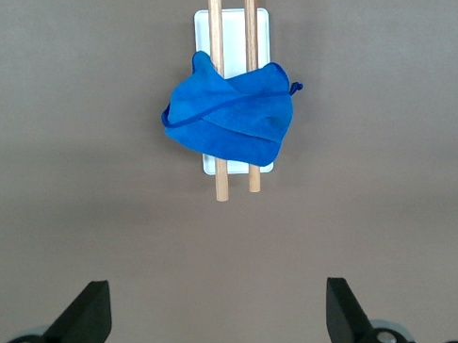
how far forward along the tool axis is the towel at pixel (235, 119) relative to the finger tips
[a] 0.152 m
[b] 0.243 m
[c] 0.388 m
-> b
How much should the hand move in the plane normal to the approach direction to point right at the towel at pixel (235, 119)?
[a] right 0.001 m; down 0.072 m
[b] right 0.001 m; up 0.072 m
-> b
